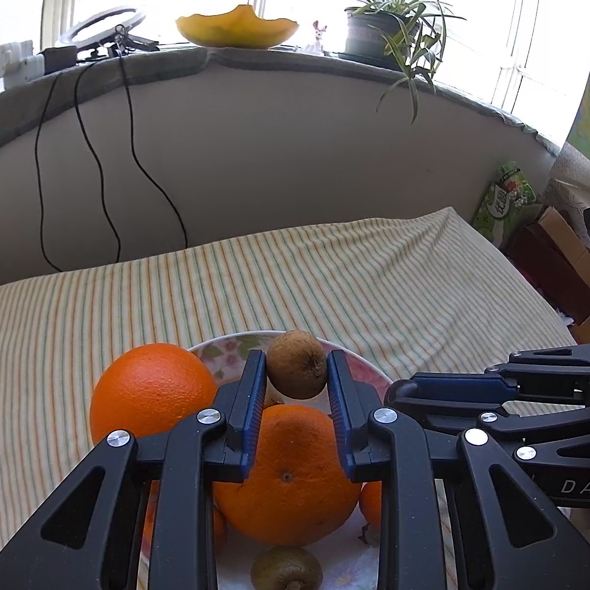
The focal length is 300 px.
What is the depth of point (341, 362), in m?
0.108
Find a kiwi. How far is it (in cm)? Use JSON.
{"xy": [295, 354], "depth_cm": 10.9}
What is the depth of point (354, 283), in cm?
28.6
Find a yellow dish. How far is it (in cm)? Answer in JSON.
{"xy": [238, 29], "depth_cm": 27.5}
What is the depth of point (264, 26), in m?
0.281
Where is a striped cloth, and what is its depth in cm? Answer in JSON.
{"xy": [382, 279], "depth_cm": 29.6}
